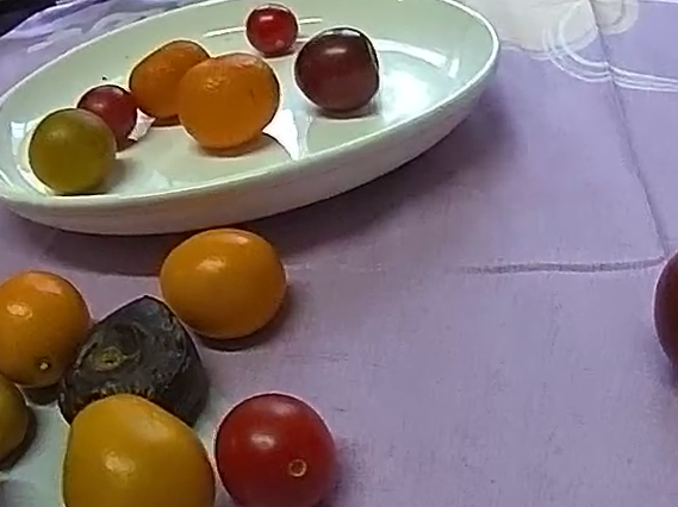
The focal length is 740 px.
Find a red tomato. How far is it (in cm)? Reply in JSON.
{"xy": [273, 445], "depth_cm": 16.8}
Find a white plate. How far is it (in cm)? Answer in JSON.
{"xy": [431, 43], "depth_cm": 35.0}
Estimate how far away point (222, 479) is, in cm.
17.3
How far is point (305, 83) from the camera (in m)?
0.31
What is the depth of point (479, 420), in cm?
19.3
